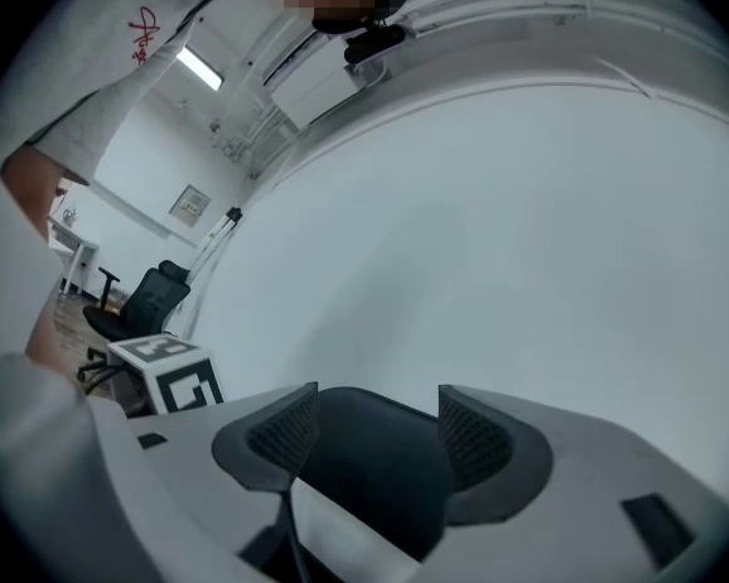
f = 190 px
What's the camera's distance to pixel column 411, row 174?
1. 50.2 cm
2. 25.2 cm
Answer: 1
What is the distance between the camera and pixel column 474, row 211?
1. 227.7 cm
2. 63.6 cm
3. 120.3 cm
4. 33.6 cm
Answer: 4
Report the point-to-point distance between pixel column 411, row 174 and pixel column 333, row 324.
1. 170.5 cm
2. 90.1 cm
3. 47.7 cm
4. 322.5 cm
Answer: 3
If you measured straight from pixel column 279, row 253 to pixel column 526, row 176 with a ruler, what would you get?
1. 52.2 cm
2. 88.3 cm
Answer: 2
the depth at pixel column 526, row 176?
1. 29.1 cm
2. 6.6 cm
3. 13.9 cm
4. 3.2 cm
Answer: 1
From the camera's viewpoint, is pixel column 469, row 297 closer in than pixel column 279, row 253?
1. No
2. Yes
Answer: 2
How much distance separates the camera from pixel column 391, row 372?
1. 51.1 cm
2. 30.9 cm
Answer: 2
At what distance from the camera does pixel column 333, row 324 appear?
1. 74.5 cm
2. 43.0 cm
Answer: 2
